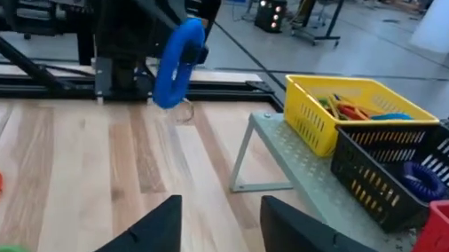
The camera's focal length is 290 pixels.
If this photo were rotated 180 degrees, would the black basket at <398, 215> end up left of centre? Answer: yes
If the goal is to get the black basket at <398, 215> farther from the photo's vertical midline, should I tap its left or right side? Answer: left
